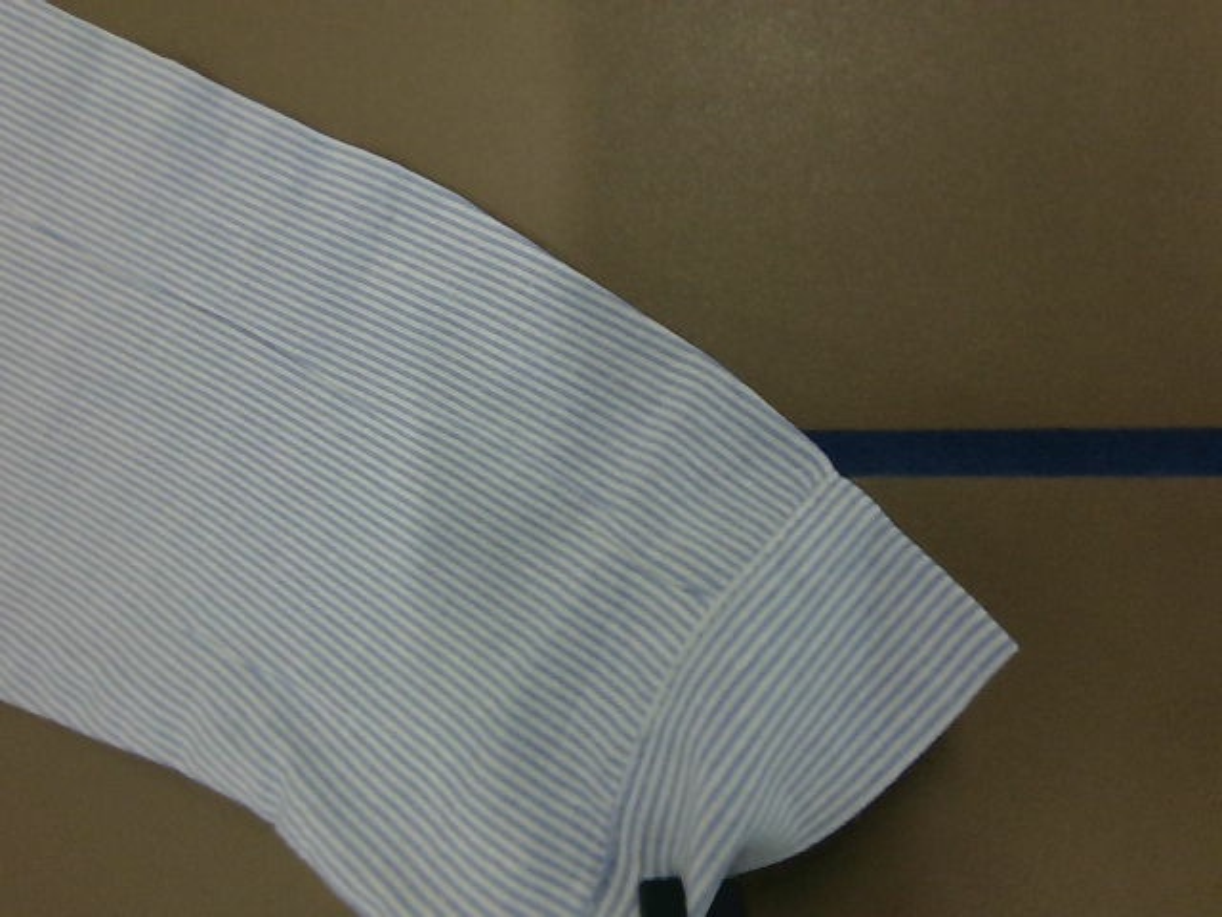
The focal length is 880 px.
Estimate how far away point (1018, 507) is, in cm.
18.5
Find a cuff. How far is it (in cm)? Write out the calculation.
Position in the image: (823, 707)
Edges: (611, 879), (930, 560)
Size in pixels = sqrt((930 - 611)**2 + (879 - 560)**2) = 451 px
True size ~ 8.9 cm
Distance = focal length * true size / size in pixels = 880 * 8.9 / 451 = 17.4 cm
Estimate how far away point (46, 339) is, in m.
0.222
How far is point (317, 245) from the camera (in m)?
0.210
